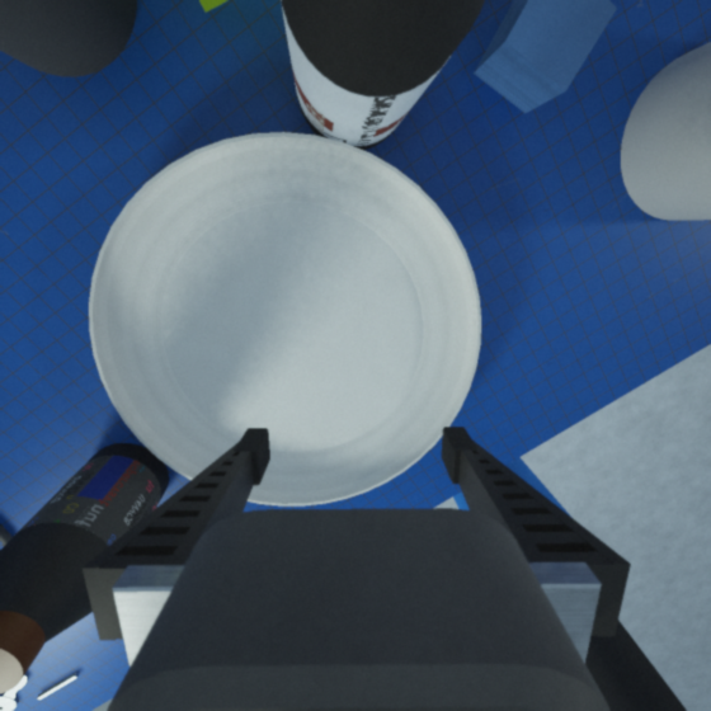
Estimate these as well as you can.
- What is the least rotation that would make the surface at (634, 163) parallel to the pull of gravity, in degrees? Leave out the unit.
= 0
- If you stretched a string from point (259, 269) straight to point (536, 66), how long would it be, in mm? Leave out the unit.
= 169
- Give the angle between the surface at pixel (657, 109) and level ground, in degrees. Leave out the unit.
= 90
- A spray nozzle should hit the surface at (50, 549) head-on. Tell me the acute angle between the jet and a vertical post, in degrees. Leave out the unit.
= 63
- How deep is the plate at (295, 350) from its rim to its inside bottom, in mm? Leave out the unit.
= 19
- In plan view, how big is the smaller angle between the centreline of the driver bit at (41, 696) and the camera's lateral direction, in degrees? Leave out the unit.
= 33
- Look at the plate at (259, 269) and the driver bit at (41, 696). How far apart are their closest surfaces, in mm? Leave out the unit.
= 239
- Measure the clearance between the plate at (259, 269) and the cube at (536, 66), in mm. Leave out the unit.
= 66
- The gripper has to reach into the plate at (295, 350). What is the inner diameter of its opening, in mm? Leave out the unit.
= 220
